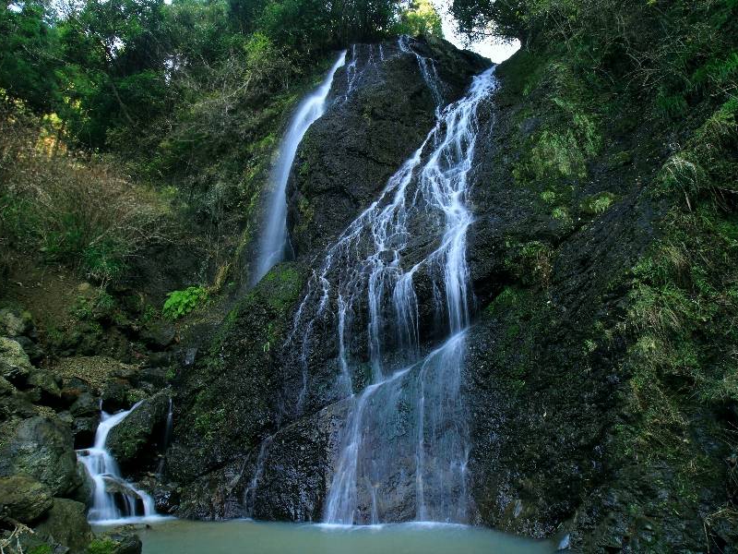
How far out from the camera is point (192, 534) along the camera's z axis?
6.10 m

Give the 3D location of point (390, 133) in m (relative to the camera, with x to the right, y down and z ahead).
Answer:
(0.53, -3.55, 12.17)

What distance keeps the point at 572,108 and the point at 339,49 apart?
1066 cm

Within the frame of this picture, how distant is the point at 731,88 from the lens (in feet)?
20.4

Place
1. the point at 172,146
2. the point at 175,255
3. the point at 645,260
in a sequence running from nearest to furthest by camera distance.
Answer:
the point at 645,260
the point at 175,255
the point at 172,146

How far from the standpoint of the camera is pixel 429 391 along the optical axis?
6.87 m

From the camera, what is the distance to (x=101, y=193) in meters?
12.6

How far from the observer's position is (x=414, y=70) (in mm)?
14093

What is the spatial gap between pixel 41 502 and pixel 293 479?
291 centimetres

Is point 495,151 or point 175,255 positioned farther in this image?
point 175,255

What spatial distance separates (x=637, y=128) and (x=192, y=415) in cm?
877

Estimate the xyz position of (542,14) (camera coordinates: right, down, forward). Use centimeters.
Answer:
(387, -585, 1102)

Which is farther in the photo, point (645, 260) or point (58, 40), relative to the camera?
point (58, 40)

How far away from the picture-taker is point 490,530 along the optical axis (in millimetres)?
5369

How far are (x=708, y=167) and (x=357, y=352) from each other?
207 inches

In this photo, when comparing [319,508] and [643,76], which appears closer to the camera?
[319,508]

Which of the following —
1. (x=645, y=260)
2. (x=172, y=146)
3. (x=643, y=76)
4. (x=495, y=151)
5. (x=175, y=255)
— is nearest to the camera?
(x=645, y=260)

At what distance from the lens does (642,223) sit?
20.2 ft

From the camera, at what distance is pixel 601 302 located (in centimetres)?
584

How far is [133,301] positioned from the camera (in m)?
13.6

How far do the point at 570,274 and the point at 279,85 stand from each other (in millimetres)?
13862

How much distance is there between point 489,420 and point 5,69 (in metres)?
16.8

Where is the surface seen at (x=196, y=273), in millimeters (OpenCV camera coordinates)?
(-5342, -99, 15031)
